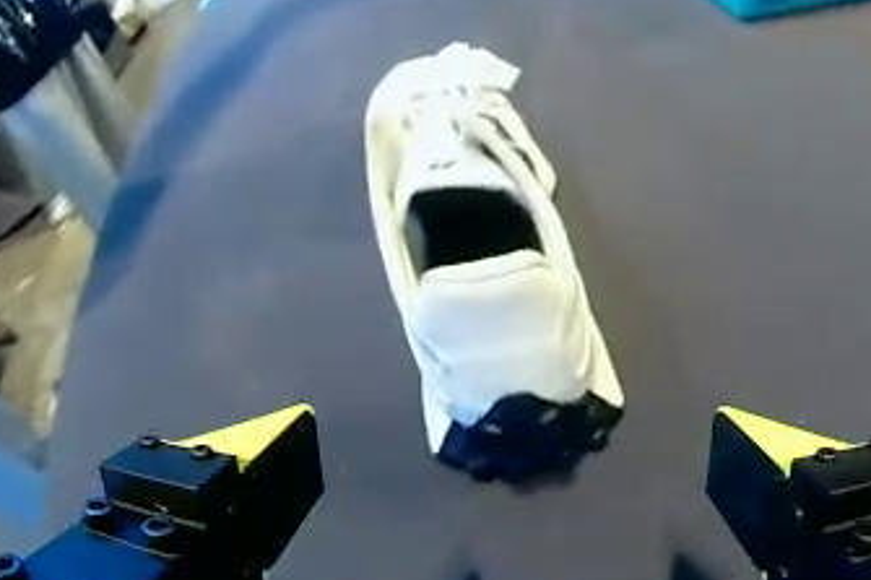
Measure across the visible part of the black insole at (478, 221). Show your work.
Actual size ≈ 5.1 cm
Edges: (410, 233), (528, 213)
Size in the image = √((528 - 410)² + (233 - 213)²) = 120 px
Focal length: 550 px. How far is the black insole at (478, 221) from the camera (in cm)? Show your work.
Distance from the camera = focal length × actual size / size in the image = 550 × 5.1 / 120 = 23.4 cm
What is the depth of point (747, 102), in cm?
37.9
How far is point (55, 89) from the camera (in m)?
1.013
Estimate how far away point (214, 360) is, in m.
0.300
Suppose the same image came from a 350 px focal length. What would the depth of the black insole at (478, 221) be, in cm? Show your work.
Distance from the camera = focal length × actual size / size in the image = 350 × 5.1 / 120 = 14.9 cm
